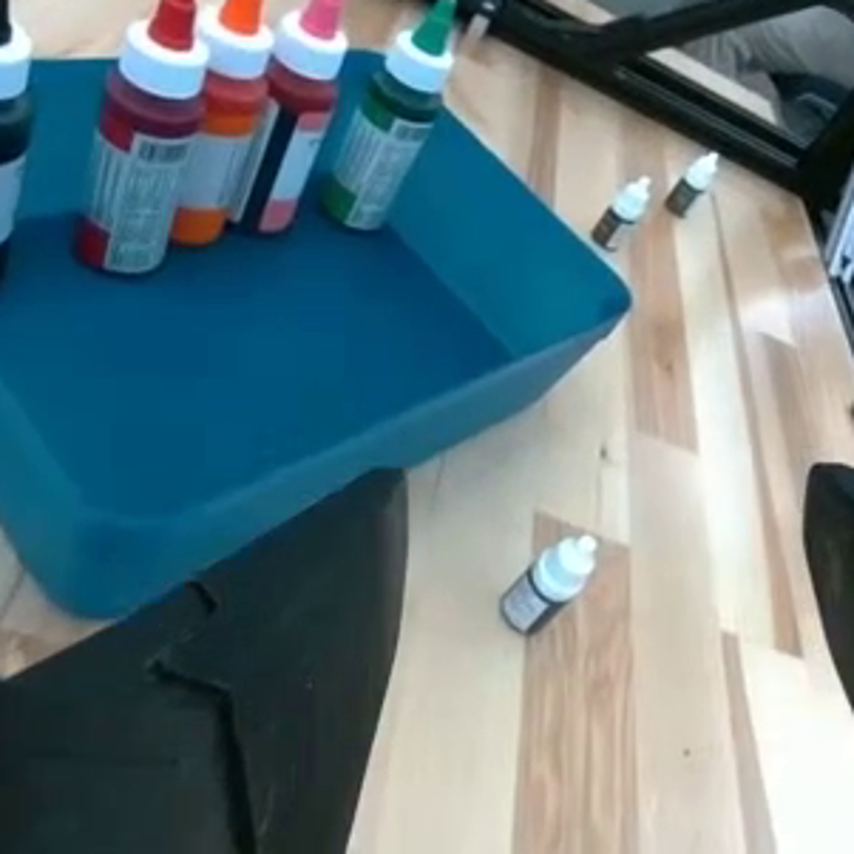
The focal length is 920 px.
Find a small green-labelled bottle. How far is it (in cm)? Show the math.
Position in the image: (401, 103)
Endpoints: (340, 223), (454, 1)
Span in the image = sqrt((454 - 340)^2 + (223 - 1)^2) = 250 px
True span: about 11.7 cm
Distance = focal length * true span / span in the image = 920 * 11.7 / 250 = 43.1 cm
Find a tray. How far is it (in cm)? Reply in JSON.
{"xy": [163, 404], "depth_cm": 33.4}
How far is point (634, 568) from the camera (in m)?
0.39
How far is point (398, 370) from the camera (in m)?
0.41
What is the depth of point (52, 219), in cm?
36.8
